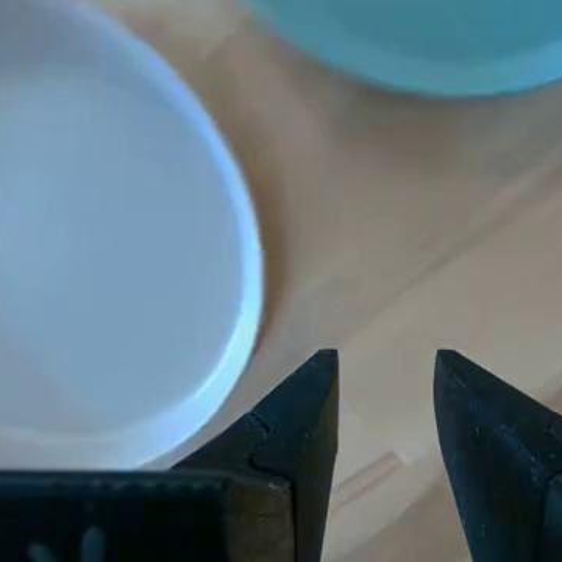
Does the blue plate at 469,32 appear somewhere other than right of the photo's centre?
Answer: no
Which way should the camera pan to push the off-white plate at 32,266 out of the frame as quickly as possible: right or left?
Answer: right
